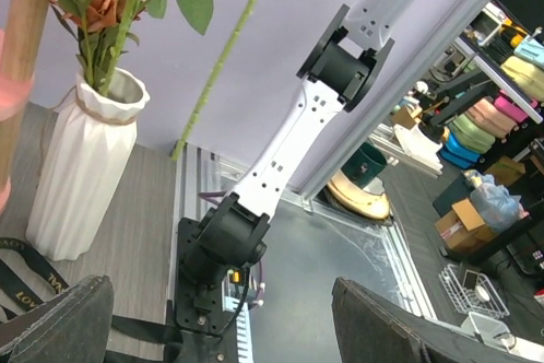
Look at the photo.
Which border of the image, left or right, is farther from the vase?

right

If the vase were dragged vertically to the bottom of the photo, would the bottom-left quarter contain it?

yes

